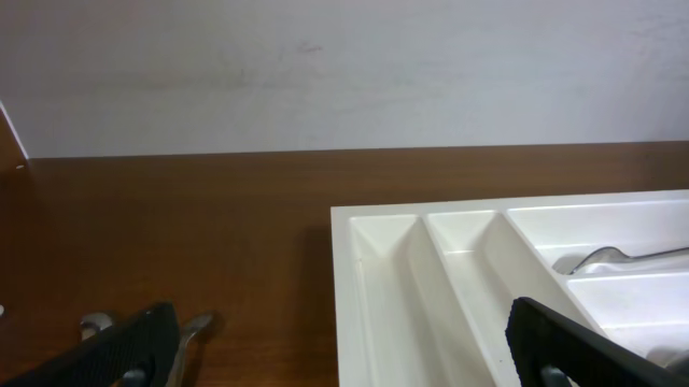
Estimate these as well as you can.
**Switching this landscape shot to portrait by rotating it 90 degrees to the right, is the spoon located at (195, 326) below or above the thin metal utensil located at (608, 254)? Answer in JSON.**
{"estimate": "above"}

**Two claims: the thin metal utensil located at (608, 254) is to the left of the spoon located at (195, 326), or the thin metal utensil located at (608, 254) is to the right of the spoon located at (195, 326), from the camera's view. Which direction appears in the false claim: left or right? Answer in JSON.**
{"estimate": "left"}

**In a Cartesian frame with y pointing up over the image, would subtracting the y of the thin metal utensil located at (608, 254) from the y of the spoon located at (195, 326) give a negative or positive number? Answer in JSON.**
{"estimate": "negative"}

